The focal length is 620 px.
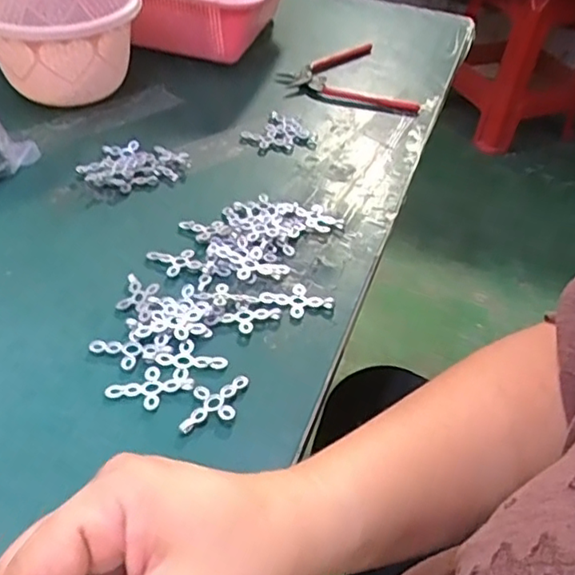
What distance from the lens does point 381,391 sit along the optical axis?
2.033 feet

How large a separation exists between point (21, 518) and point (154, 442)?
7.3cm

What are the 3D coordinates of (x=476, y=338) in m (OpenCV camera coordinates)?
(0.425, 0.115, 1.380)

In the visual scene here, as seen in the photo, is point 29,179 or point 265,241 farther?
point 29,179

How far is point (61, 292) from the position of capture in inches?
16.25

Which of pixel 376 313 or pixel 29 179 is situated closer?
pixel 29 179

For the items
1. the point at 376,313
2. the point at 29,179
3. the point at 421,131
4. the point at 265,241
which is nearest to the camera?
the point at 265,241

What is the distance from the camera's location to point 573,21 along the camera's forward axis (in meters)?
1.812

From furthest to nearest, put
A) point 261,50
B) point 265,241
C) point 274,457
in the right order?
point 261,50 → point 265,241 → point 274,457

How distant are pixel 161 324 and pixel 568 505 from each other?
0.258 metres

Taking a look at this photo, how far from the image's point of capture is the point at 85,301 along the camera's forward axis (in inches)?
16.00

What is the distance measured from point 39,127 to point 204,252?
0.725ft

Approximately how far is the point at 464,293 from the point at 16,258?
3.982 ft

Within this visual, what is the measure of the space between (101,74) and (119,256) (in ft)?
0.701

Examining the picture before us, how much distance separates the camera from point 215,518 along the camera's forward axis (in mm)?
202

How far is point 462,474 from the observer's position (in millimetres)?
268

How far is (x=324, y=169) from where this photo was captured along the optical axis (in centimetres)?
53.5

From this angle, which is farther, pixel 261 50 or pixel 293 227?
pixel 261 50

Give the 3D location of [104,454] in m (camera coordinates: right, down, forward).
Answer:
(-0.099, 0.090, 0.334)

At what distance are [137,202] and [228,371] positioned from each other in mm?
185

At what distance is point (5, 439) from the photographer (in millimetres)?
335

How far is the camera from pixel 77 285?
1.367 feet

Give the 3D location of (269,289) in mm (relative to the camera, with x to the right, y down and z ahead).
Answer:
(-12, 1, 424)
